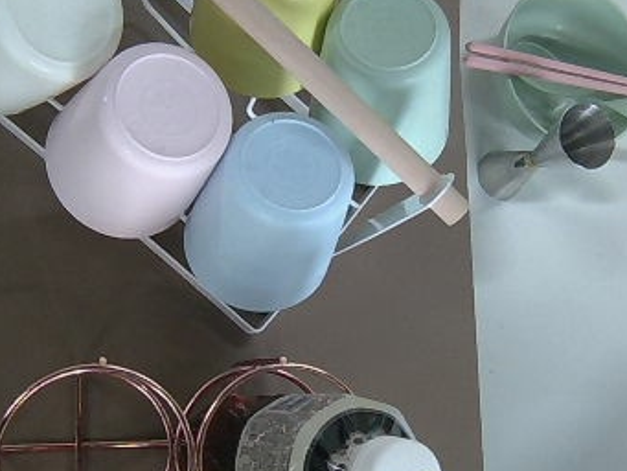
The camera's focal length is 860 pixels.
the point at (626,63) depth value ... 71 centimeters.
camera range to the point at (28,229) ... 48 centimeters.
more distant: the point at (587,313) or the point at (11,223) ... The point at (587,313).
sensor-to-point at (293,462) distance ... 33 centimeters.
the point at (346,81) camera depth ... 40 centimeters.
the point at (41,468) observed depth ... 46 centimeters.
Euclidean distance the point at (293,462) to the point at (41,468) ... 19 centimeters.
